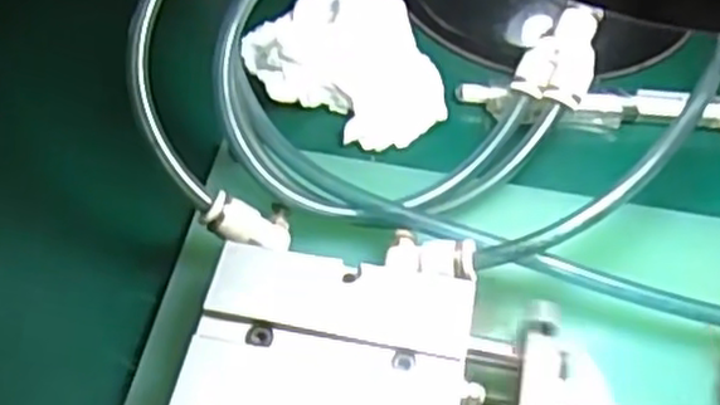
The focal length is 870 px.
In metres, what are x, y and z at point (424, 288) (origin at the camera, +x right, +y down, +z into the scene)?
(0.019, 0.025, 0.250)

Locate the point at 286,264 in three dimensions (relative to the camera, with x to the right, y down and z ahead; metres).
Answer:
(-0.021, 0.018, 0.255)

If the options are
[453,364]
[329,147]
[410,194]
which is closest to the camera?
[453,364]

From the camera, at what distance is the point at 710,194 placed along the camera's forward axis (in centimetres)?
30.5

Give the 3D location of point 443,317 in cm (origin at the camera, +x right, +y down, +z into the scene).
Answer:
(2.3, 3.2, 24.4)

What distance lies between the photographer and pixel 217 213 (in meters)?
0.256

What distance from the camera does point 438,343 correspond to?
0.787ft

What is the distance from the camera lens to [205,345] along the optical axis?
238mm

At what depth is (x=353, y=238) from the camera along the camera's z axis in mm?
277

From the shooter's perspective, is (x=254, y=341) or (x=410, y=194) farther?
(x=410, y=194)

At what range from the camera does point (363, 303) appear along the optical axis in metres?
0.249

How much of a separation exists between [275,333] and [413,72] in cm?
12.4

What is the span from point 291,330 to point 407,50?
0.134 meters

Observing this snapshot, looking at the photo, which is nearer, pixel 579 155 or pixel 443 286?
pixel 443 286

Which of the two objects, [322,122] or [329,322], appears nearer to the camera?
[329,322]

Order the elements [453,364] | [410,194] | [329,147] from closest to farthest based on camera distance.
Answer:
[453,364], [410,194], [329,147]

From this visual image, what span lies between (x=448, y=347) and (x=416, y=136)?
0.321 ft

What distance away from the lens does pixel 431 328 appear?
24.3cm

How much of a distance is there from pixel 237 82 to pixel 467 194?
83 millimetres

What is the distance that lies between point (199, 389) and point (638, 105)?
0.621ft

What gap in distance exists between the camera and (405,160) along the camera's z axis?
1.025 ft

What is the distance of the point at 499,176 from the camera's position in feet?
0.940

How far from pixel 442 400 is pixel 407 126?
11.6 centimetres
